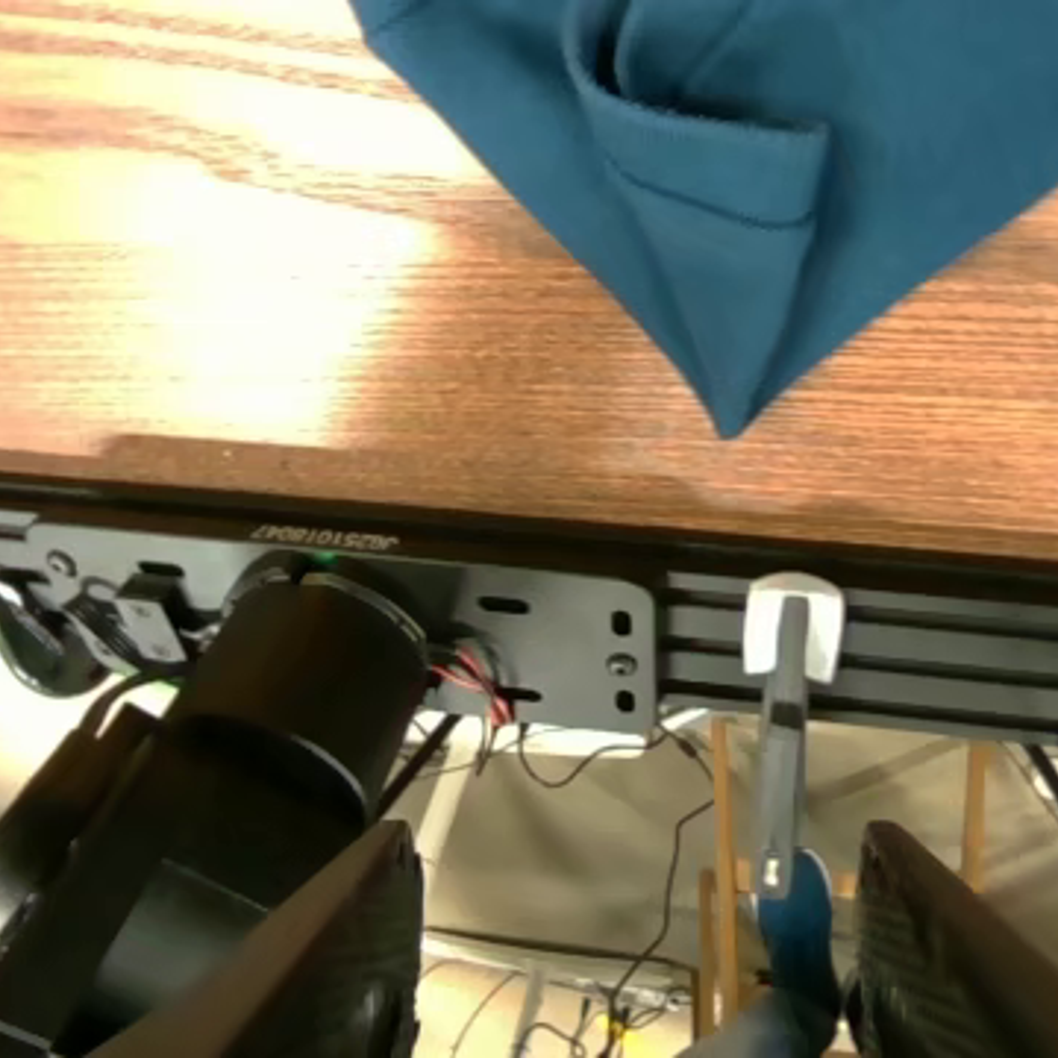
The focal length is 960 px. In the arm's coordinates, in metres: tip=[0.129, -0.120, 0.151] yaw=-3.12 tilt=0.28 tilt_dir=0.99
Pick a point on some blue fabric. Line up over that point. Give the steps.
Blue fabric: pixel (765, 151)
Spot straight below the gripper: (752, 278)
Offset right in the picture ≈ 0.001 m
Offset up in the picture ≈ 0.029 m
Picture right, in the arm's axes = (cos(yaw), sin(yaw)) = (cos(-3.12), sin(-3.12)) = (-1.000, -0.022)
Picture up, in the arm's axes = (-sin(yaw), cos(yaw)) = (0.022, -1.000)
Move = offset right · picture right + offset up · picture up = 0.001 · (-1.000, -0.022) + 0.029 · (0.022, -1.000) = (0.000, -0.029) m
Target = tip + move = (0.129, -0.120) + (0.000, -0.029) = (0.129, -0.149) m
Length of the move = √(0.000² + (-0.029)²) = 0.029 m
Lined up already (within 0.02 m)? 0.029 ≥ 0.02, so no
